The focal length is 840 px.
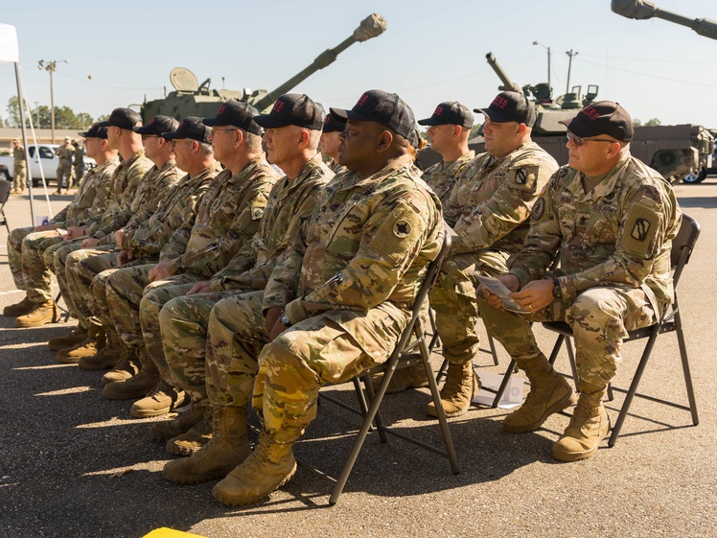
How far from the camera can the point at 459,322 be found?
4937 millimetres

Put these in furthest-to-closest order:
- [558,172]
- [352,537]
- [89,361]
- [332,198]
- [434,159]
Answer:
1. [434,159]
2. [89,361]
3. [558,172]
4. [332,198]
5. [352,537]

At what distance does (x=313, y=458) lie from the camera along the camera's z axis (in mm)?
4192

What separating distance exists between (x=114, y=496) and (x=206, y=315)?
0.97m

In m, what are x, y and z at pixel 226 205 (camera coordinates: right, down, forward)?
(-0.80, -0.39, 5.09)

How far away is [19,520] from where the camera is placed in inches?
137

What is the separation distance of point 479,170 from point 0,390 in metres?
3.42

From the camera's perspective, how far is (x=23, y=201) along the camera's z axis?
23.9 metres

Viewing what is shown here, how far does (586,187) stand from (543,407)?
47.4 inches

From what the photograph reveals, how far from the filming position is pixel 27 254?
23.8 feet

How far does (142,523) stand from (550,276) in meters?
2.50

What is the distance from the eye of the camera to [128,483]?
12.7 ft

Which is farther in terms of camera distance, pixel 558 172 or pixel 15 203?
pixel 15 203

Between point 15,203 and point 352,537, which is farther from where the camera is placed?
point 15,203

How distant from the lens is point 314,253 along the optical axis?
3832 mm

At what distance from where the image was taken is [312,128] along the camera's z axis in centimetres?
454

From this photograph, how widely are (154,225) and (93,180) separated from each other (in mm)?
2432

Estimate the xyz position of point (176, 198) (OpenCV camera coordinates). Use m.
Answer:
(-1.27, -0.49, 5.84)

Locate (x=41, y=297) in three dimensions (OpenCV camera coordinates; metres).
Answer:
(-2.79, 0.25, 7.37)

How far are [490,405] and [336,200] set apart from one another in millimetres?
1825

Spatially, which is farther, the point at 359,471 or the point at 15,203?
the point at 15,203

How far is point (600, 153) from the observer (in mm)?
4320

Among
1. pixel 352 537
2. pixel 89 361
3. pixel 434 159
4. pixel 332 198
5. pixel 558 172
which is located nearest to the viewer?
pixel 352 537
